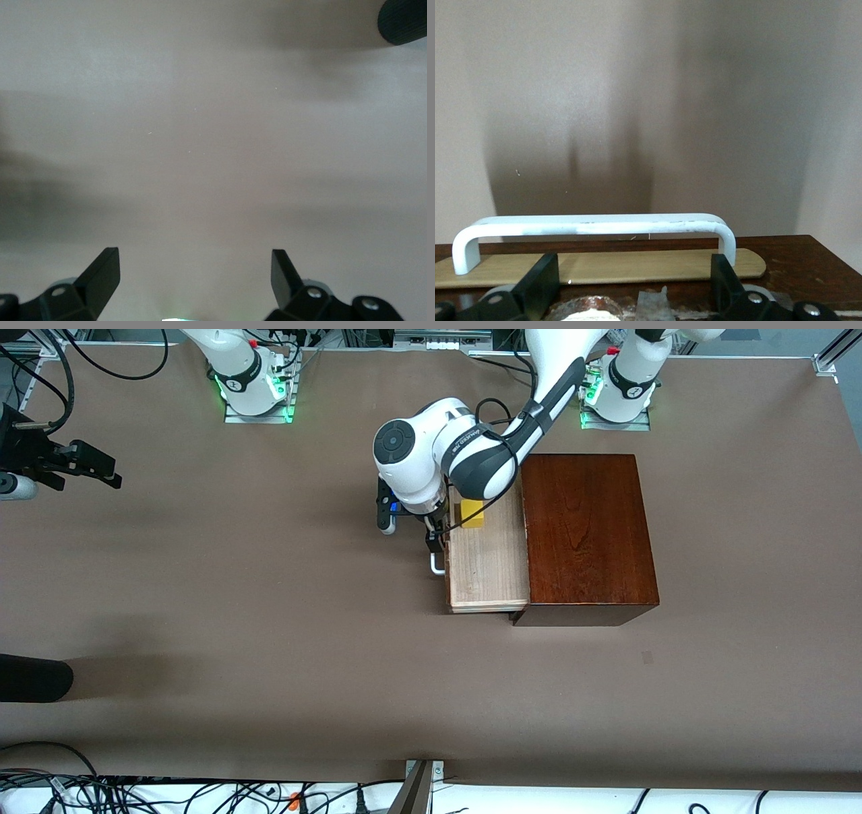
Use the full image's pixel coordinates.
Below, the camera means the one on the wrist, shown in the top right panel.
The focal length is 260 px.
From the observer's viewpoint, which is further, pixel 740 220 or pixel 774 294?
pixel 740 220

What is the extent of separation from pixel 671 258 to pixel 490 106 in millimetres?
231

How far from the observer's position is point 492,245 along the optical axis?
0.643 feet

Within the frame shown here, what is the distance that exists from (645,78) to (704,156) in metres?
0.105

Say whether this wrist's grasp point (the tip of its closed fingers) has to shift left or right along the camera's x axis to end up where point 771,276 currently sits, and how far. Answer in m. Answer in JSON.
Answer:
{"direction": "right", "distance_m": 0.093}

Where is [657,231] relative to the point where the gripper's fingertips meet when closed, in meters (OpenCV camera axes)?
(0.015, -0.022, -0.010)

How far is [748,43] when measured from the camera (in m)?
0.254

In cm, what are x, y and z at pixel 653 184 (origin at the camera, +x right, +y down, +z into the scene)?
(0.4, 2.3, 29.3)

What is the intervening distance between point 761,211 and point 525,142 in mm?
280

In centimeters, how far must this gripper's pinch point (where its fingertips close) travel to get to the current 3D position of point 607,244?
4.0

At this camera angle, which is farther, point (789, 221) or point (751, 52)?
point (789, 221)

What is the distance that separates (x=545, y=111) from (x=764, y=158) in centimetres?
24.3

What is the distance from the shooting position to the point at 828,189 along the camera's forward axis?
0.305 meters

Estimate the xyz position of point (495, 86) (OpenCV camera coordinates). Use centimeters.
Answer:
(-15.4, -7.7, 25.5)

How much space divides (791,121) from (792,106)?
0.016 m

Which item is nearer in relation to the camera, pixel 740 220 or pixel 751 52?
pixel 751 52

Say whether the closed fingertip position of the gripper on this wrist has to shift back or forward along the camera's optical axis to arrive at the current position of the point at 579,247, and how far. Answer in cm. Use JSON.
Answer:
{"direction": "forward", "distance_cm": 3.2}

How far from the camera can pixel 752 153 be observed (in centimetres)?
28.8

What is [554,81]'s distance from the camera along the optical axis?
10.09 inches

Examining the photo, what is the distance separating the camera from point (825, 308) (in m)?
0.094

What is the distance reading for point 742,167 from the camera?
0.958ft

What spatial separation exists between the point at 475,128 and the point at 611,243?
0.631 feet

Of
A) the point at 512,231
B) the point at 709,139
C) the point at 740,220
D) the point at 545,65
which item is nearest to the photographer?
the point at 512,231

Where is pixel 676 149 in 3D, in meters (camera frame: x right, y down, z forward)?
(0.029, -0.014, 0.283)

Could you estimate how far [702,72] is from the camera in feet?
0.854

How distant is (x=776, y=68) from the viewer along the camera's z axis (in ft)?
0.861

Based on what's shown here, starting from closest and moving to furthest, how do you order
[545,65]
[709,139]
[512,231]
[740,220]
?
[512,231] → [545,65] → [709,139] → [740,220]
